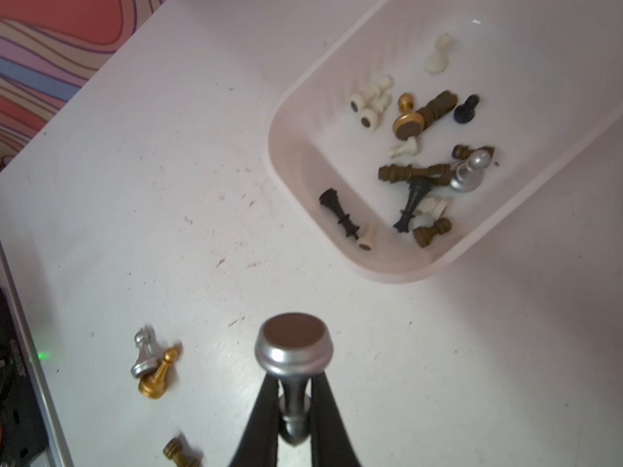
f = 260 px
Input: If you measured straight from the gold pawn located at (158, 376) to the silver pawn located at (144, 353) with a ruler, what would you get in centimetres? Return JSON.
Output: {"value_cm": 2.5}
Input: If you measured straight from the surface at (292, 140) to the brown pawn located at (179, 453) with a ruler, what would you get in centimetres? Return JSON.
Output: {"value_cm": 28.0}
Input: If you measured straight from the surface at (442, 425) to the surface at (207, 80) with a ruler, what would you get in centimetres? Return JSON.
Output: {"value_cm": 39.3}
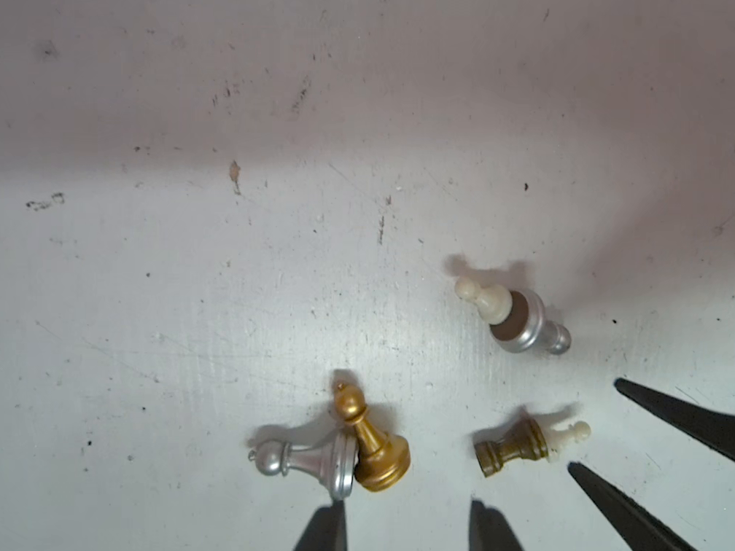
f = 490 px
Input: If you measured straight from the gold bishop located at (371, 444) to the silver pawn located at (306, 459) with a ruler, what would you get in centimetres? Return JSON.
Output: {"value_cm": 2.7}
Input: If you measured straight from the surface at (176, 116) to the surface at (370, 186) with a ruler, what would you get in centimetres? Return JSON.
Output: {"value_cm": 6.9}
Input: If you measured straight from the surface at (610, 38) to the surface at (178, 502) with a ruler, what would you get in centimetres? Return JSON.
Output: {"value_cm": 24.5}
